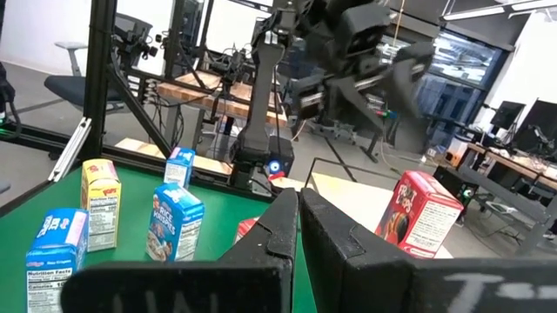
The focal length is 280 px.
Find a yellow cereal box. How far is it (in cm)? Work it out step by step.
Location: (101, 187)
Edge pixels: (100, 159), (100, 249)
Size in the image = 249 - 159 = 90 px
Physical size ≈ 13.8 cm
Depth = focal length * physical size / size in the image = 280 * 13.8 / 90 = 42.9 cm
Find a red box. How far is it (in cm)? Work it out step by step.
Location: (420, 216)
Edge pixels: (392, 198), (448, 231)
Size in the image = sqrt((448 - 392)^2 + (231 - 198)^2) = 65 px
Physical size ≈ 7.3 cm
Depth = focal length * physical size / size in the image = 280 * 7.3 / 65 = 31.4 cm
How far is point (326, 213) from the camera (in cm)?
8.2
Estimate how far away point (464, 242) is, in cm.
277.4
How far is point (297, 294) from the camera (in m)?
0.469
